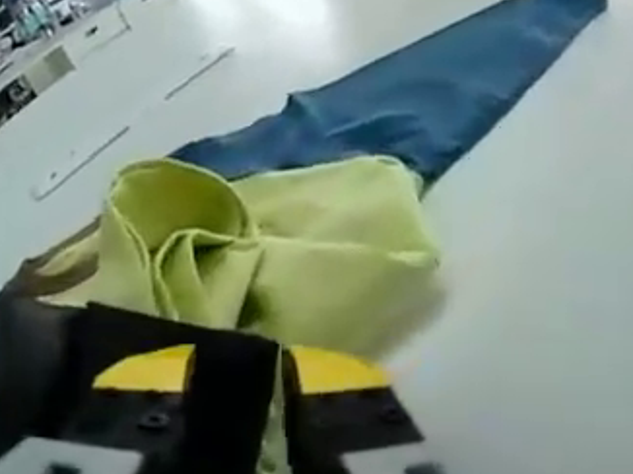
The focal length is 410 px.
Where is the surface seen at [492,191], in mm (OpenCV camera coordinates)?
(90, -20, 195)

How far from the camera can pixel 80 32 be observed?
1.795 metres

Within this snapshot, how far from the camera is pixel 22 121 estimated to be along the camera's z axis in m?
0.647

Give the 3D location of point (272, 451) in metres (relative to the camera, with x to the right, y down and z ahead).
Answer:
(-0.012, 0.079, 0.136)

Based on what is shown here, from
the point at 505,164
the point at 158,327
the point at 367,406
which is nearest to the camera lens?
the point at 367,406

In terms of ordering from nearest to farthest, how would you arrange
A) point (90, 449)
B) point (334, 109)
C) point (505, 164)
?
point (90, 449), point (505, 164), point (334, 109)

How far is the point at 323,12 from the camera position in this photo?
446 millimetres

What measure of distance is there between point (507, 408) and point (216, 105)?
1.114 ft

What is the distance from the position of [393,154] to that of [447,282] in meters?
0.088

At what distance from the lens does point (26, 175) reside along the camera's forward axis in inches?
16.63

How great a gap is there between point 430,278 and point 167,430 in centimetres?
13.0

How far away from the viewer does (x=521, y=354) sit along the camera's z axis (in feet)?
0.458

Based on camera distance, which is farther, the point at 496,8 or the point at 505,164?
the point at 496,8

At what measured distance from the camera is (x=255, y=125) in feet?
1.003

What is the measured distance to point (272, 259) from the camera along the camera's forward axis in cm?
18.2

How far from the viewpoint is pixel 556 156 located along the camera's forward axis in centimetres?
19.3

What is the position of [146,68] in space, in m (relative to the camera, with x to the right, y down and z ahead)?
(-0.248, -0.249, 0.535)

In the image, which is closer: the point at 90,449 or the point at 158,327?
the point at 90,449

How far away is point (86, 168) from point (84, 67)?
554 mm

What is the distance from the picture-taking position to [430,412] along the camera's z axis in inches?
5.43

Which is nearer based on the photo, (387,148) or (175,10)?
(387,148)

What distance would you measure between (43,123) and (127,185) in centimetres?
57.4

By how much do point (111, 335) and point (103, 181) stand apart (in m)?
0.260
